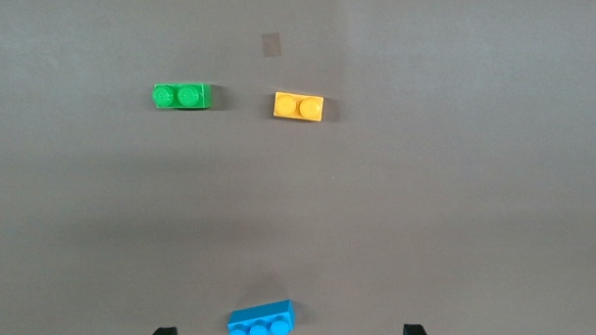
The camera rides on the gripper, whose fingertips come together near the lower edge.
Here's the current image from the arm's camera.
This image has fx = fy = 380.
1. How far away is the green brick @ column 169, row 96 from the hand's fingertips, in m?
About 0.40 metres from the green brick @ column 169, row 96.
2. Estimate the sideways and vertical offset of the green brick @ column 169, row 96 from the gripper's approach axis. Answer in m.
The in-plane displacement from the gripper axis to the green brick @ column 169, row 96 amounts to 0.18 metres to the left and 0.15 metres up.
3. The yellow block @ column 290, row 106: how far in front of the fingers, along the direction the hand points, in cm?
About 34 centimetres, forward only.
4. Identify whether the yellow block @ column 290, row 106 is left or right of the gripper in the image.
Left, that's it.
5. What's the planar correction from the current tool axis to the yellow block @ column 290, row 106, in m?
It's 0.02 metres to the left and 0.14 metres up in the gripper's frame.
